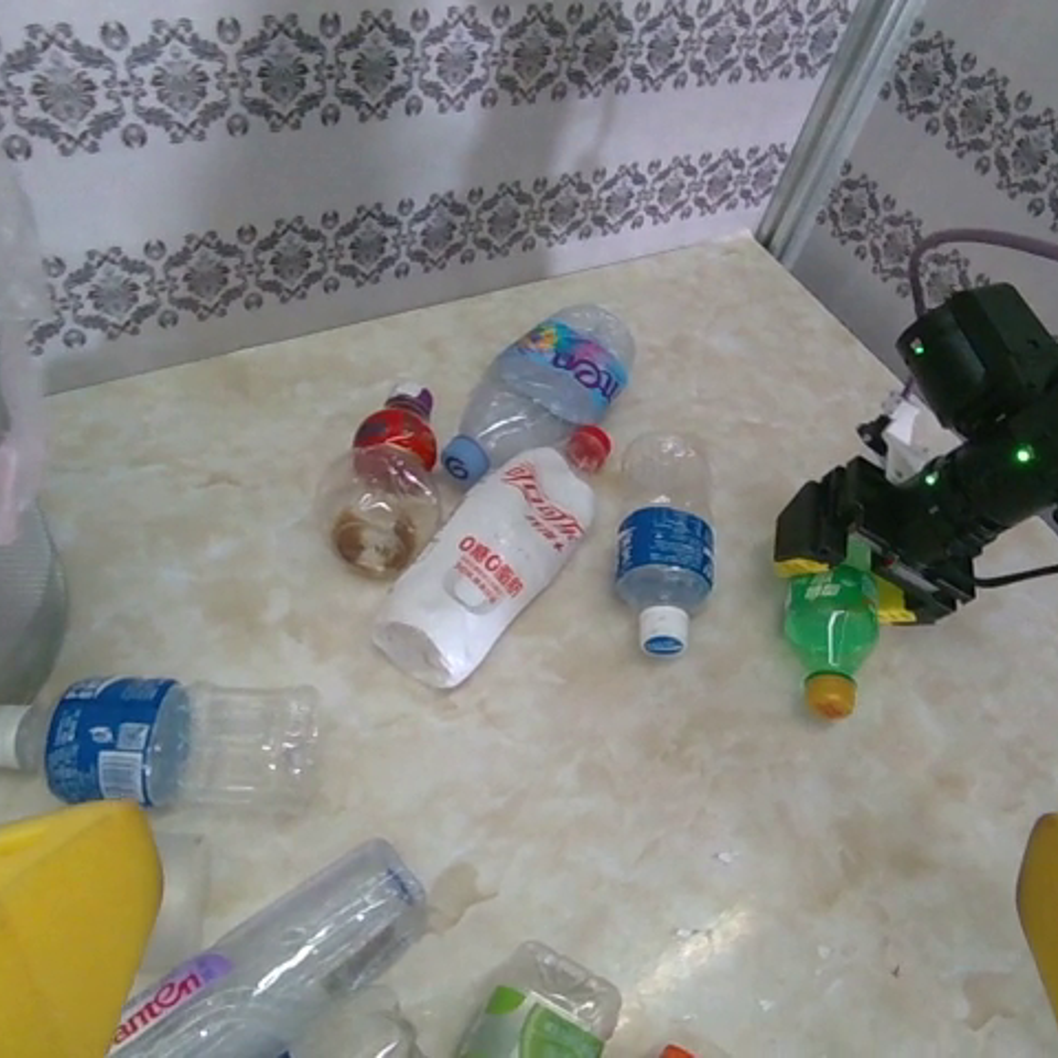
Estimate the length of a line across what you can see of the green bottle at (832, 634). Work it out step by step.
Actual span ~ 9.6 cm
Edges: (832, 569), (832, 719)
Apparent span = 719 - 569 = 150 px
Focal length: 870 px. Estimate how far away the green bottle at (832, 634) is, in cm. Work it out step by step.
Distance from the camera = focal length * actual span / apparent span = 870 * 9.6 / 150 = 55.7 cm
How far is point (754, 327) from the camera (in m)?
0.816
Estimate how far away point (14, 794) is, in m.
0.437
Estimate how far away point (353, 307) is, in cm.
68.4
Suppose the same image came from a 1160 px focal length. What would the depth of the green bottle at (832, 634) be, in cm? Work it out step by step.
Distance from the camera = focal length * actual span / apparent span = 1160 * 9.6 / 150 = 74.2 cm
